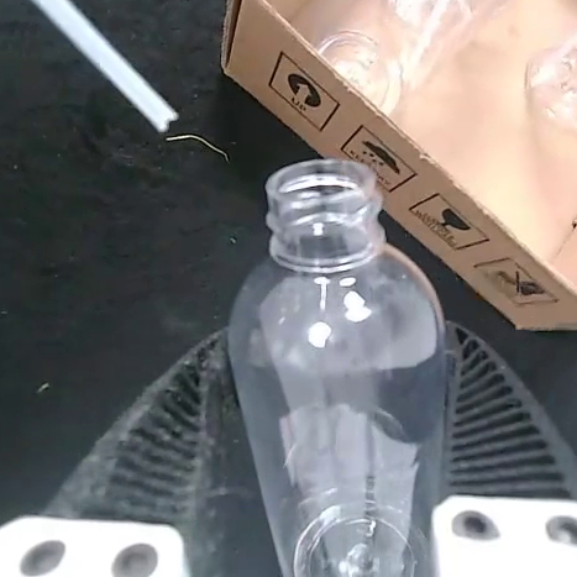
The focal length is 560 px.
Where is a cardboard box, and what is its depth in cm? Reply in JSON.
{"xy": [561, 224], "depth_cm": 23.8}
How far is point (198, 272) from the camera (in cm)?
19.6
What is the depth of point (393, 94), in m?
0.223
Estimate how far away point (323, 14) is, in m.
0.218
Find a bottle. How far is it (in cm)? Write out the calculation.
Position in the image: (335, 332)
Edge pixels: (232, 368), (446, 368)
Size in the image = 446 - 232 = 214 px
True size ≈ 4.4 cm
Distance = focal length × true size / size in the image = 560 × 4.4 / 214 = 11.5 cm
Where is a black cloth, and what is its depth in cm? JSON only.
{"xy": [103, 242], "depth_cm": 18.9}
